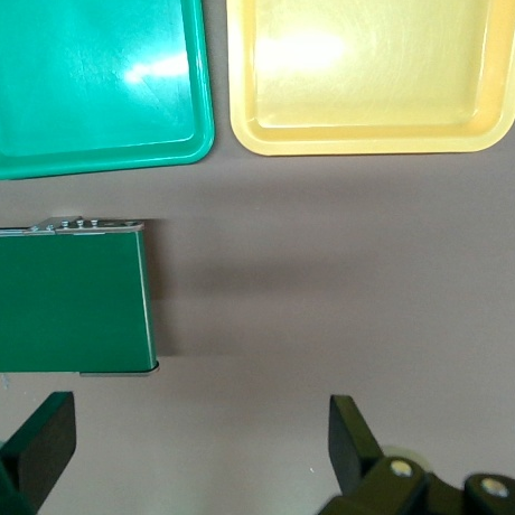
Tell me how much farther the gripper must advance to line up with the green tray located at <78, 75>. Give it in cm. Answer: 29.6 cm forward.
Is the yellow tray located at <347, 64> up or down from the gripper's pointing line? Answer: Go up.
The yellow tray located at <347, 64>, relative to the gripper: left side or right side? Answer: Right, as far as I can tell.
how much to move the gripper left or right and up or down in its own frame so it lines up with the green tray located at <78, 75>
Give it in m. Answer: Shift 0.143 m to the left and 0.201 m up.
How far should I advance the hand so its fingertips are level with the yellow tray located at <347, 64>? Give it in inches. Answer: I'd say 10.9 in.
